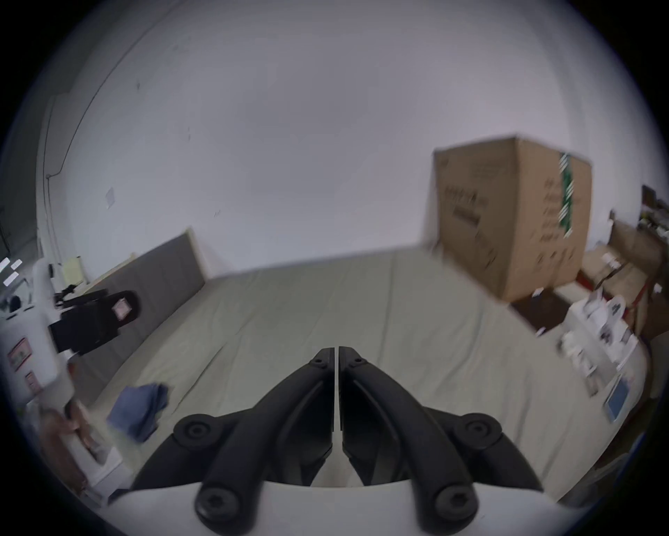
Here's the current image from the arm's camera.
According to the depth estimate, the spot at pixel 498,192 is 43.4 centimeters from the camera.
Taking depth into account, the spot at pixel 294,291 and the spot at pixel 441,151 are 95.4 centimeters apart.
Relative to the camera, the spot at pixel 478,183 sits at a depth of 53.4 centimeters.
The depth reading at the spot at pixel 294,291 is 83.8 centimeters.
